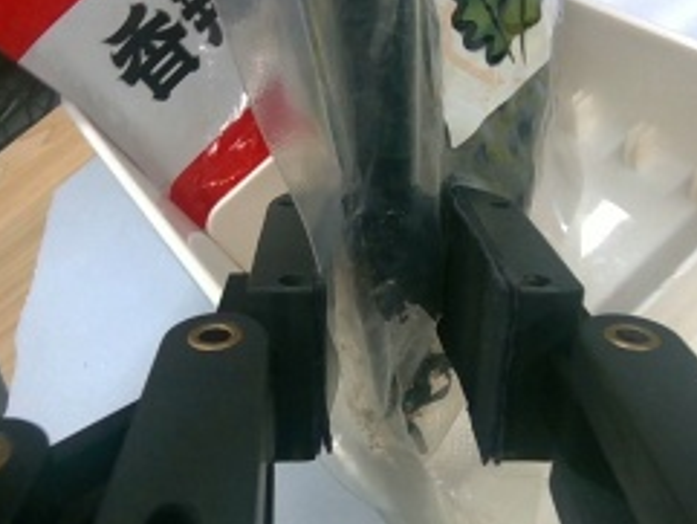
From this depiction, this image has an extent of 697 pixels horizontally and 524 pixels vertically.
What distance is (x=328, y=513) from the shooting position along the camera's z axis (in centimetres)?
19.9

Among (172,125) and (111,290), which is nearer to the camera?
(172,125)

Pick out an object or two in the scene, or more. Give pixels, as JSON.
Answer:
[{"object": "clear bag", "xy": [374, 96]}]

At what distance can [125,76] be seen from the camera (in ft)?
0.578

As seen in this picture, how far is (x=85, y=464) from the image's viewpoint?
0.225ft

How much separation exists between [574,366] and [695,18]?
227 millimetres

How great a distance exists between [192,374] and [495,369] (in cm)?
4.0

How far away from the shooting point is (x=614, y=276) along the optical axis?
0.197m

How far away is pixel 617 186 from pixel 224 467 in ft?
0.621

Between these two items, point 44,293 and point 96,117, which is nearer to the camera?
point 96,117

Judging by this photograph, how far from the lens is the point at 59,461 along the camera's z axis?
6.6 centimetres

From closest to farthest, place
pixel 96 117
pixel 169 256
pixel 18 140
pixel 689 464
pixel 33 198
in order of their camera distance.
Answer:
pixel 689 464 → pixel 96 117 → pixel 169 256 → pixel 33 198 → pixel 18 140

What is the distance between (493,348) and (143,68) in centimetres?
13.8

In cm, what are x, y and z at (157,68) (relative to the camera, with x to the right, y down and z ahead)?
(-5.5, -5.6, 17.9)

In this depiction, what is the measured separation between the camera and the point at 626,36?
0.188m

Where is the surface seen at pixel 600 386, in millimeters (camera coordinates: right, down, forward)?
(28, 14, 69)

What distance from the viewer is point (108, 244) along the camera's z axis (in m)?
0.289

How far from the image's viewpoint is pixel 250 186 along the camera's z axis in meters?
0.194
